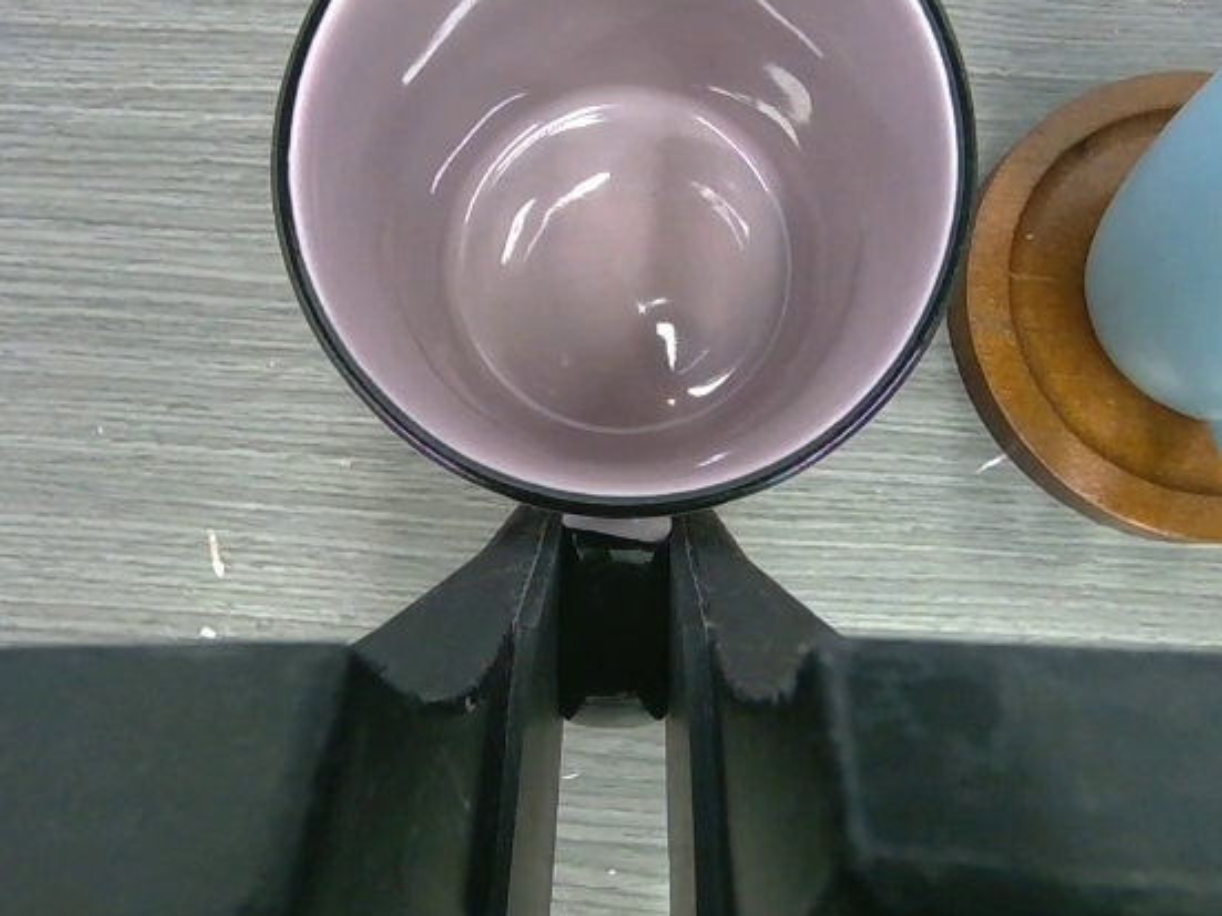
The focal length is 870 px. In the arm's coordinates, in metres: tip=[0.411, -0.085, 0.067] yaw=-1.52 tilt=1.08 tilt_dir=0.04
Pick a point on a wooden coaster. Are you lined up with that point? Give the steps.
Wooden coaster: pixel (1105, 449)
Going straight down, the gripper lands at: (608, 506)
Error right in the picture ~ 0.109 m
Error up in the picture ~ 0.016 m
Picture right, in the arm's axes = (cos(yaw), sin(yaw)) = (cos(-1.52), sin(-1.52)) = (0.051, -0.999)
Picture up, in the arm's axes = (-sin(yaw), cos(yaw)) = (0.999, 0.051)
Move = error right * picture right + error up * picture up = 0.109 * (0.051, -0.999) + 0.016 * (0.999, 0.051) = (0.022, -0.108) m
Target = tip + move = (0.411, -0.085) + (0.022, -0.108) = (0.433, -0.193) m
Distance to move = sqrt(0.022**2 + (-0.108)**2) = 0.110 m
Lined up (within 0.02 m)? 0.110 >= 0.02, so no
